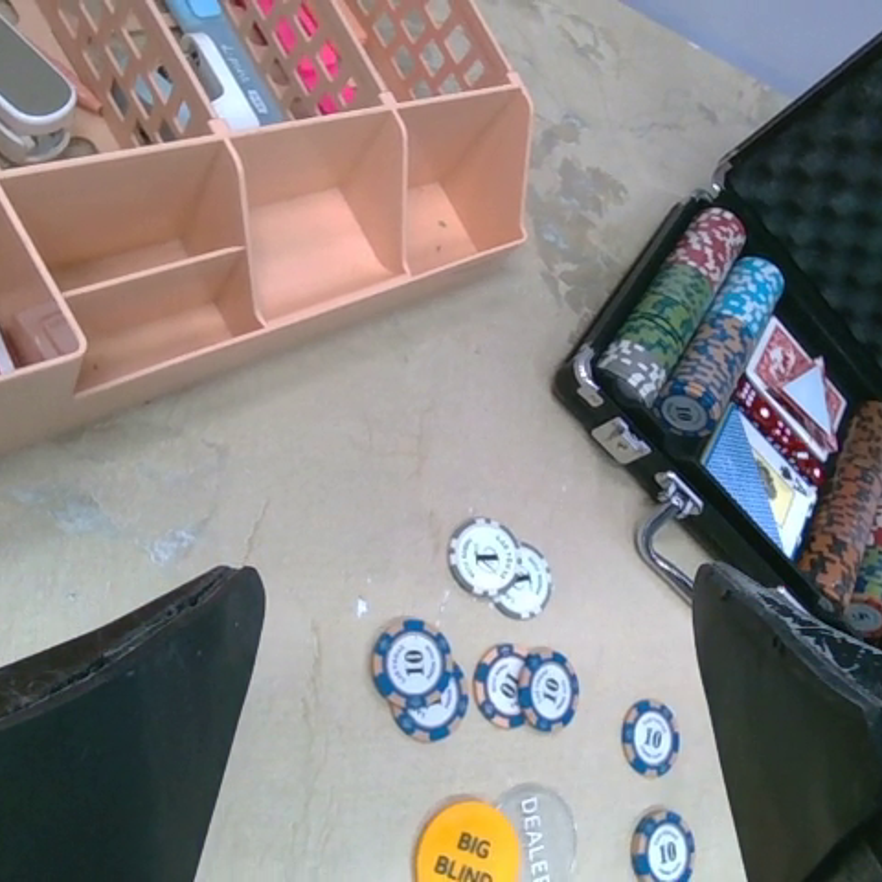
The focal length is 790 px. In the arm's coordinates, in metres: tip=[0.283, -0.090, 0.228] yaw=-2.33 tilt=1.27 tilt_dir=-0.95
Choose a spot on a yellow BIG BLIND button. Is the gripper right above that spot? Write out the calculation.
Yellow BIG BLIND button: pixel (467, 846)
Going straight down, the gripper lands at: (204, 680)
Offset right in the image ~ 0.122 m
Offset up in the image ~ -0.065 m
Image right, in the arm's axes = (cos(yaw), sin(yaw)) = (cos(-2.33), sin(-2.33)) = (-0.688, -0.725)
Image up, in the arm's axes = (-sin(yaw), cos(yaw)) = (0.725, -0.688)
Move = offset right * image right + offset up * image up = 0.122 * (-0.688, -0.725) + (-0.065) * (0.725, -0.688) = (-0.131, -0.044) m
Goal = tip + move = (0.283, -0.090) + (-0.131, -0.044) = (0.152, -0.134) m
Distance to move = sqrt((-0.131)**2 + (-0.044)**2) = 0.138 m
Lined up (within 0.02 m)? 0.138 >= 0.02, so no
